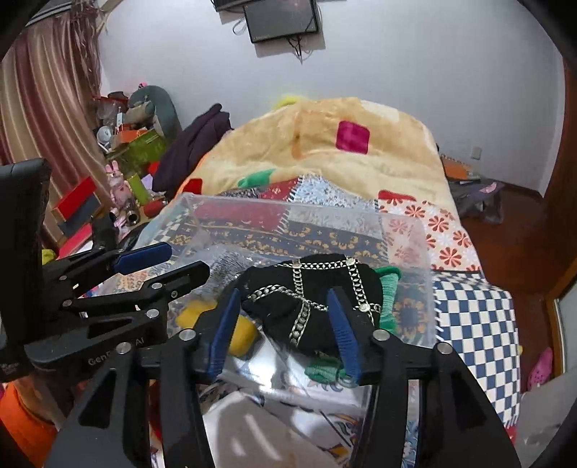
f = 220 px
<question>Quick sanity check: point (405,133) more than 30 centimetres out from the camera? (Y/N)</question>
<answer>Y.</answer>
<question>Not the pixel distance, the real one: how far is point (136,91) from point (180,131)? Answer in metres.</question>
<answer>0.567 metres.</answer>
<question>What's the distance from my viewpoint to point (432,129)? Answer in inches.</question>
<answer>40.0 inches.</answer>
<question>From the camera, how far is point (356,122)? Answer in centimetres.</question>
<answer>49.2 centimetres.</answer>
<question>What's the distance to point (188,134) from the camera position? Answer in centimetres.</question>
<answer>71.6 centimetres.</answer>
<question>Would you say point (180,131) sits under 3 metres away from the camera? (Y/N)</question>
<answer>Y.</answer>
